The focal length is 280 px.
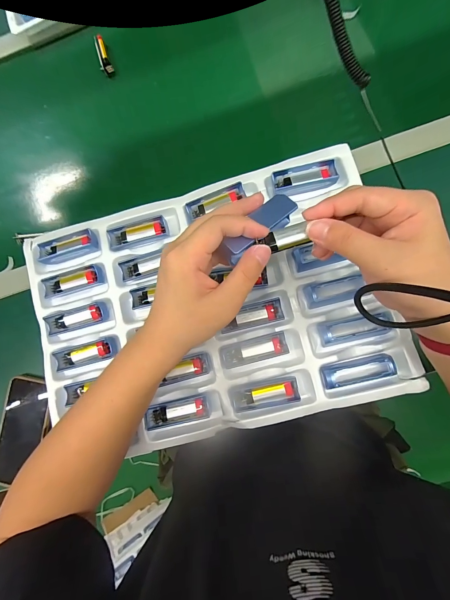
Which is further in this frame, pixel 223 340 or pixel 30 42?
pixel 30 42

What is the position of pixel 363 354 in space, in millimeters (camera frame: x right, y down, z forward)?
(162, 64, 333)

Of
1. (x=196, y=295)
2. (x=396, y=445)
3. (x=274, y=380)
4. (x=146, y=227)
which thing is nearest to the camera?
(x=196, y=295)

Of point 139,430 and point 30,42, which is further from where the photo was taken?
point 30,42

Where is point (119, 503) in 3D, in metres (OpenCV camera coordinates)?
(-0.431, 0.833, 1.168)

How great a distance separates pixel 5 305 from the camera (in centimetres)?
51.4

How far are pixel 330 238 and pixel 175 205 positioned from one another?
0.23 meters

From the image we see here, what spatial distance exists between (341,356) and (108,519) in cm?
131.9

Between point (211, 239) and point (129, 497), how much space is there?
1.35m

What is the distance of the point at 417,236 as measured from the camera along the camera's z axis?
20.5 centimetres

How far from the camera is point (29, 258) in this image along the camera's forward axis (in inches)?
15.54

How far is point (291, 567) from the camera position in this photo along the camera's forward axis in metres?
0.20

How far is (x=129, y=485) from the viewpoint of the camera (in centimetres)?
119.0

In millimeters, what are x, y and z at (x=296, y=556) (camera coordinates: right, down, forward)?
(52, 187, 207)

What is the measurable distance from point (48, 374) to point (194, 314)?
0.27 metres

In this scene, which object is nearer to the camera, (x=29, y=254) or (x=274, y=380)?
(x=274, y=380)

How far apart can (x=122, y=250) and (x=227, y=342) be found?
187 millimetres

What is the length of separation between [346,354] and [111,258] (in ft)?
1.06

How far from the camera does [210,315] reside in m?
0.23

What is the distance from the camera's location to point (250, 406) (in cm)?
34.3

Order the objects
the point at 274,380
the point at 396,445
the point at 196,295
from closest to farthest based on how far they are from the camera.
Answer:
the point at 196,295
the point at 274,380
the point at 396,445

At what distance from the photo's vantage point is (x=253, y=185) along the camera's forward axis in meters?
0.37

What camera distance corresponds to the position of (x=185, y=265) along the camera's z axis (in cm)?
22.4
